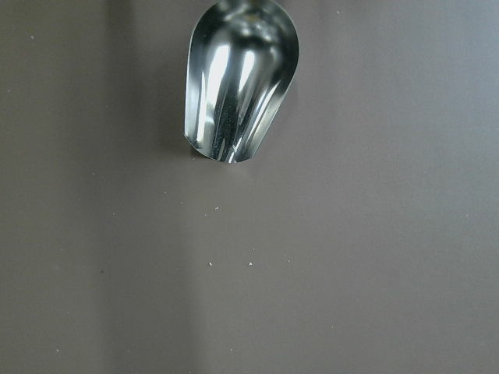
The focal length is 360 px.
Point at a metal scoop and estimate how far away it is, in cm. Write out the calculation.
Position in the image: (238, 85)
Edges: (186, 78), (291, 83)
Apparent size = sqrt((291 - 186)**2 + (83 - 78)**2) = 105 px
Real size ~ 9.3 cm
Distance from the camera = focal length * real size / apparent size = 360 * 9.3 / 105 = 31.9 cm
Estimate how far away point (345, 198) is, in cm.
35.7
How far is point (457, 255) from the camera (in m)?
0.36
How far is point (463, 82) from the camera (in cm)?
35.9
